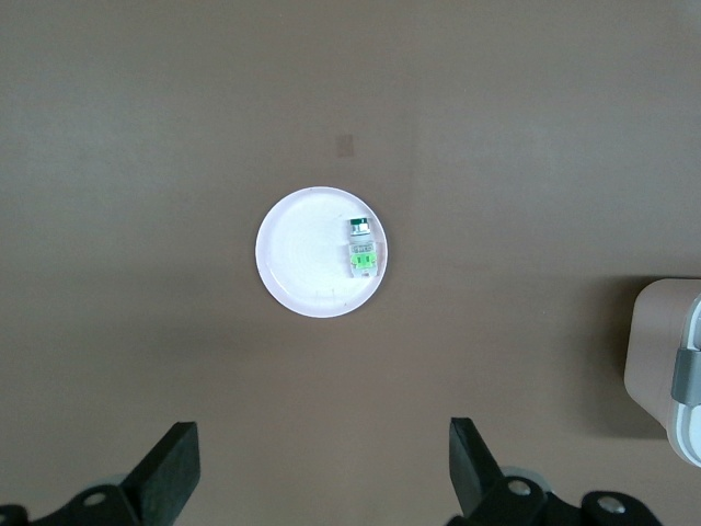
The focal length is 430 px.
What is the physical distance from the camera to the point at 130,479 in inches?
4.54

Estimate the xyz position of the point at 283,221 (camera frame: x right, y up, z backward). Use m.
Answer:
(-0.100, 0.064, -0.598)

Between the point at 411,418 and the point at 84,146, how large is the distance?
613mm

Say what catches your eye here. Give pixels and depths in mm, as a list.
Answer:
- component (359, 247): 583 mm
- saucer (301, 258): 608 mm

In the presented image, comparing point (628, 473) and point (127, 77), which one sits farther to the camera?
point (628, 473)

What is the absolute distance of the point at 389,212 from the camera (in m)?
0.60

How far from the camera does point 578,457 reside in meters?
0.65

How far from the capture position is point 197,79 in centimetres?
57.4

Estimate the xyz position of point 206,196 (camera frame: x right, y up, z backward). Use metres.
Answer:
(-0.208, 0.100, -0.597)

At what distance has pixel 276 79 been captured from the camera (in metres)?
0.57

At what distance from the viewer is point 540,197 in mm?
597

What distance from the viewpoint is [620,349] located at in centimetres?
62.9

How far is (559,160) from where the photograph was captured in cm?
59.0

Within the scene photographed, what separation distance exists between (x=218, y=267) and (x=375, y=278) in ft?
0.74

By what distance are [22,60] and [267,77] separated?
0.33 meters

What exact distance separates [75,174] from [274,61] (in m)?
0.32

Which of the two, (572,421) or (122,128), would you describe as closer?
(122,128)

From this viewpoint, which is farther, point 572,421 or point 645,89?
point 572,421
